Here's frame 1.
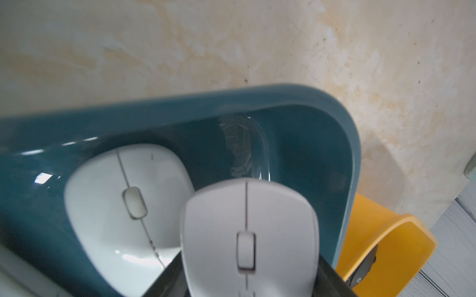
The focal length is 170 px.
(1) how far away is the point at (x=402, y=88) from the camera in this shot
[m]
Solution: 0.174 m
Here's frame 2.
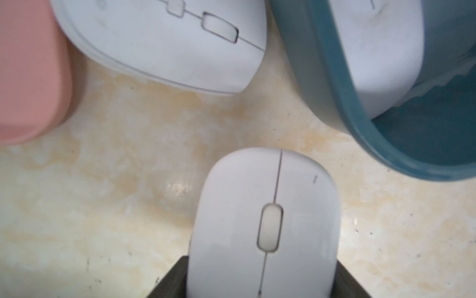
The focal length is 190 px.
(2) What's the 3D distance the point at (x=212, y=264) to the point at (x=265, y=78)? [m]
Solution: 0.092 m
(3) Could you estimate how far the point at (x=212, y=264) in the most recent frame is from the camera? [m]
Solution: 0.073 m
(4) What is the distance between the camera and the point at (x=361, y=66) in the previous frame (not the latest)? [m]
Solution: 0.139 m
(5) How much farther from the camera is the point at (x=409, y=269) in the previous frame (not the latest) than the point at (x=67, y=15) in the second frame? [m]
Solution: 0.176 m
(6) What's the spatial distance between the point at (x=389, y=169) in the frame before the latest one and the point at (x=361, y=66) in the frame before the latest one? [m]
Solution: 0.165 m
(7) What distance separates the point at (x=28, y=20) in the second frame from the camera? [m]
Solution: 0.099 m
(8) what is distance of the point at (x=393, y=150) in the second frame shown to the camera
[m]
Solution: 0.058 m
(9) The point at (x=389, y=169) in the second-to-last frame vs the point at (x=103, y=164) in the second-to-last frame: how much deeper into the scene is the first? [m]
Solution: 0.150 m
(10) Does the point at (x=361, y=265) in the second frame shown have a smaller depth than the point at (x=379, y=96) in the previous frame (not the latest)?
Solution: Yes
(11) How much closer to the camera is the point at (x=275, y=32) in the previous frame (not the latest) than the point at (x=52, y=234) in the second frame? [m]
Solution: 0.023 m
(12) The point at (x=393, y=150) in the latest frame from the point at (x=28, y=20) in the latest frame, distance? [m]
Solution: 0.167 m
